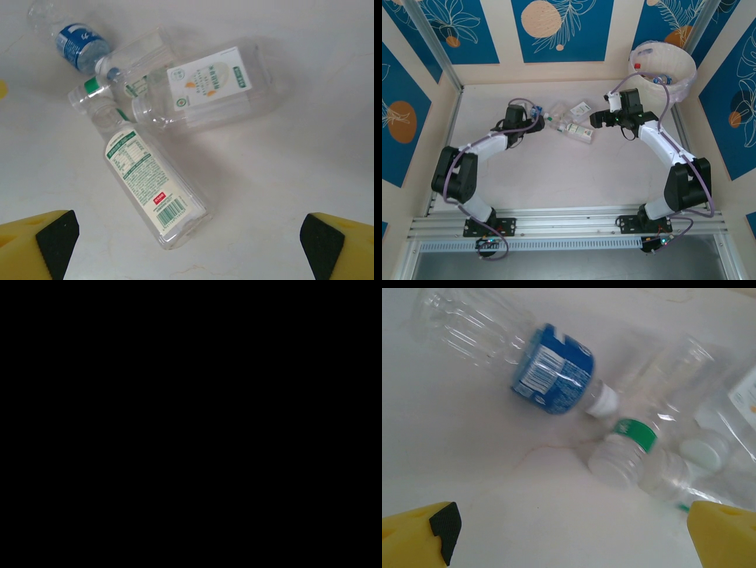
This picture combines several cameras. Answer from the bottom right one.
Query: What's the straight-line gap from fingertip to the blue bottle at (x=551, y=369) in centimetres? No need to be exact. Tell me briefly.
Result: Around 10 centimeters to the blue bottle at (x=551, y=369).
